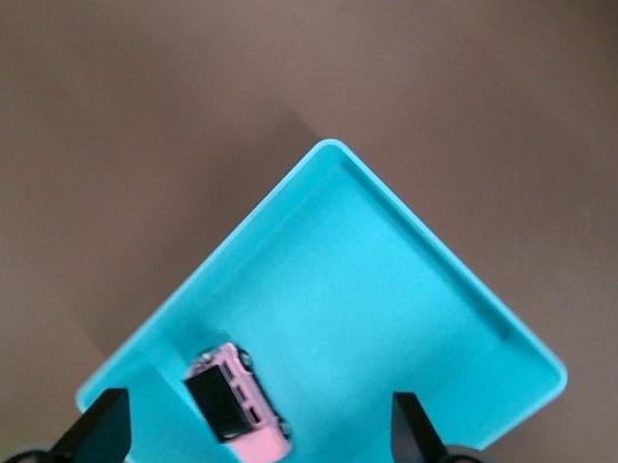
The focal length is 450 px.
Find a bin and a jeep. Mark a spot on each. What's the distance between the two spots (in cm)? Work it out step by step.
Bin: pixel (448, 283), depth ≈ 39.7 cm
Jeep: pixel (237, 409), depth ≈ 40.5 cm
Difference across the image ≈ 22.1 cm
Depth difference = 40.5 − 39.7 = 0.8 cm
Total distance = √(difference across the image² + depth difference²) = √(22.1² + 0.8²) = 22.1 cm
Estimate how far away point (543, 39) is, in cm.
36.4
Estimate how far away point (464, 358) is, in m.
0.40
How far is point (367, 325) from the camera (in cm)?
41.5
